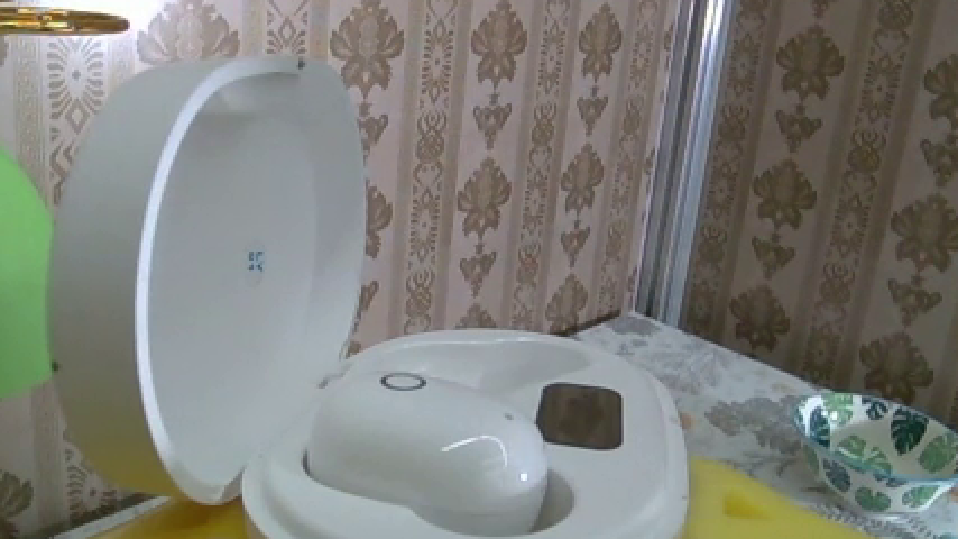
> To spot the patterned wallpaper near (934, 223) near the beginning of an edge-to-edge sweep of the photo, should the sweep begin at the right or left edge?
right
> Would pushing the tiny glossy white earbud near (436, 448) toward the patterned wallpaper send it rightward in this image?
yes
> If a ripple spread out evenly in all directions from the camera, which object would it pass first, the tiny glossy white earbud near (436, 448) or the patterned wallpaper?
the tiny glossy white earbud
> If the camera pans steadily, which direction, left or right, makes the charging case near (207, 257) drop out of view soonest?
right
